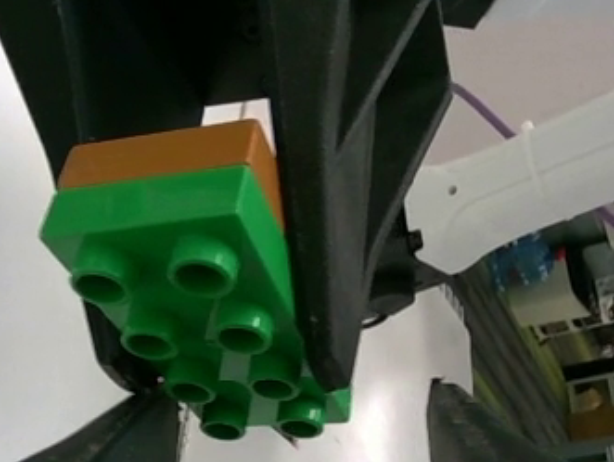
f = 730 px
**Question:** Depth to point 93,125, please. Use centimeters. No need to be exact. Spell it out.
**Answer:** thirteen centimetres

**Question:** I'm trying to tell which is farther from the camera, point 492,121 or point 138,247.
**Answer:** point 492,121

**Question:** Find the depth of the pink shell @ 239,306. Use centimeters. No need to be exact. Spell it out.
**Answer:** not in this picture

